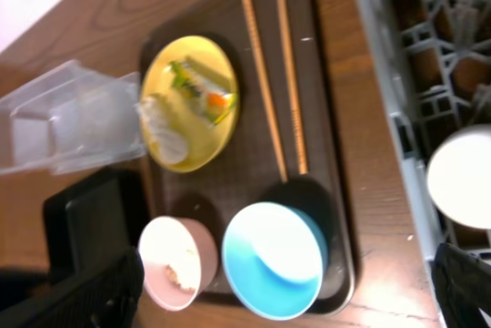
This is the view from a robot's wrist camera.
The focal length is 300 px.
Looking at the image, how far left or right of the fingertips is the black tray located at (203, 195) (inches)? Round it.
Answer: left: 4in
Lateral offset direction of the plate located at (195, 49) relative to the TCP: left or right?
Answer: left
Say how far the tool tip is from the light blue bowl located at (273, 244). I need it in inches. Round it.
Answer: ~10in
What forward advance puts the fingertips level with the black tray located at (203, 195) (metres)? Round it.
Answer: ~0.28m
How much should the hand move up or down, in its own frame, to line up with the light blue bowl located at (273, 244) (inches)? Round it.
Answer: down: 6in
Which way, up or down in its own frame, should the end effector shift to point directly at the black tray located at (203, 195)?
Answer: down
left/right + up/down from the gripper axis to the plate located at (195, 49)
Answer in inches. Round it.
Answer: left: 5in, up: 2in
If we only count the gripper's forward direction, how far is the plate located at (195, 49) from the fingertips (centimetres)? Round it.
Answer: ~35cm
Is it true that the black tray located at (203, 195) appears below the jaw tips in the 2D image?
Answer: no
